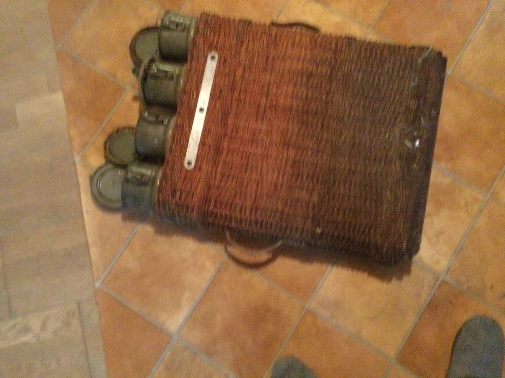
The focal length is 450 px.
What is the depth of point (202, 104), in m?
0.909
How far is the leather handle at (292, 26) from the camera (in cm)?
96.7
